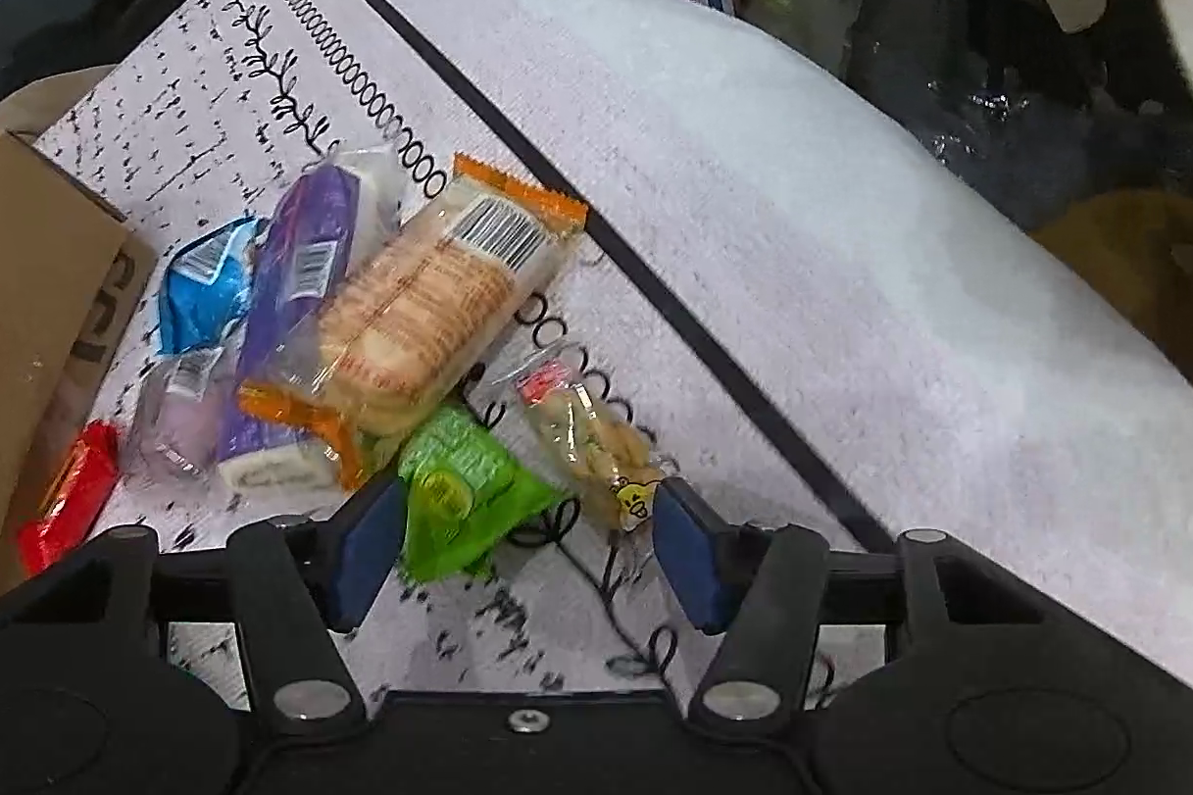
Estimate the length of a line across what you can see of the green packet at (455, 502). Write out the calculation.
Real size ≈ 3.3 cm
Edge pixels: (403, 449), (497, 544)
Size in pixels = √((497 - 403)² + (544 - 449)²) = 134 px
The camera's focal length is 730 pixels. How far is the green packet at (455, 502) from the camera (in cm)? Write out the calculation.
Distance = focal length × real size / size in pixels = 730 × 3.3 / 134 = 18.0 cm
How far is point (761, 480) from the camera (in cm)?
16.2
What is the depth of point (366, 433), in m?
0.174
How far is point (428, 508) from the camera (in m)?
0.168
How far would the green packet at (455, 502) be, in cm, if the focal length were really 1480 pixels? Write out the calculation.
Distance = focal length × real size / size in pixels = 1480 × 3.3 / 134 = 36.4 cm
